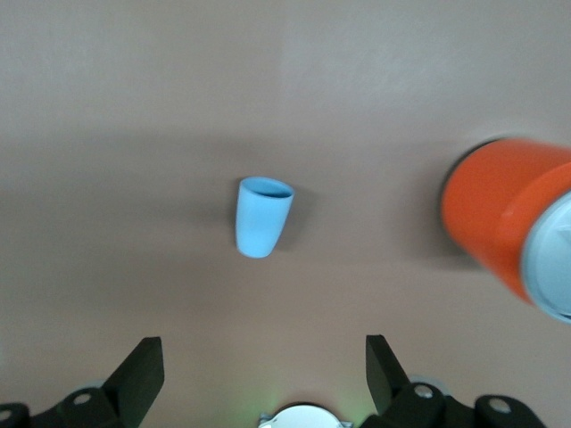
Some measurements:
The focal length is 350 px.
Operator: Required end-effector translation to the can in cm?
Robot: 24.5 cm right, 2.7 cm up and 21.2 cm forward
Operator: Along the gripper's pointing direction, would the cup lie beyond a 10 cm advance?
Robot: yes
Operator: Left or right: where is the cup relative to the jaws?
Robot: left
